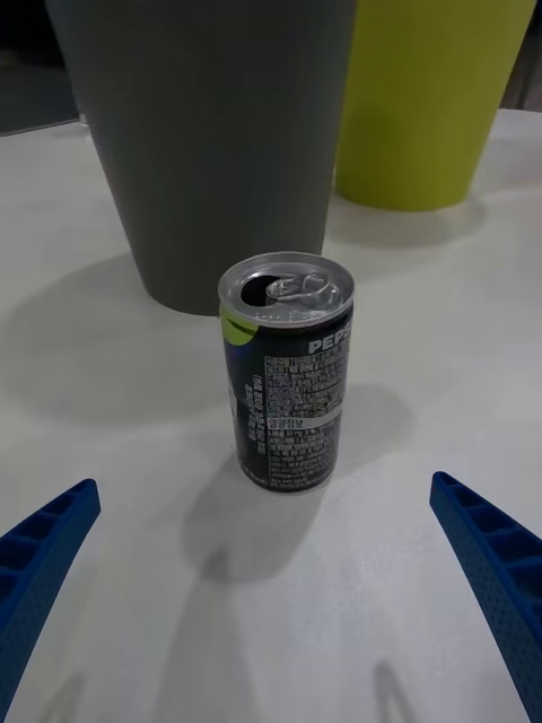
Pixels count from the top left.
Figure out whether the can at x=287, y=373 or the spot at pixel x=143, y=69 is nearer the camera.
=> can at x=287, y=373
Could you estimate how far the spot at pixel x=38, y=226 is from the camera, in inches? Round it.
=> 19
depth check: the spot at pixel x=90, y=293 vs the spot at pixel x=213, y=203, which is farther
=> spot at pixel x=90, y=293
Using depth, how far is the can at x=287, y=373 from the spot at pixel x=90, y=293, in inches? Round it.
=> 11
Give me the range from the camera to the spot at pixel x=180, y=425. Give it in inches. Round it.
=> 10
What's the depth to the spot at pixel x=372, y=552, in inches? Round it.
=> 8
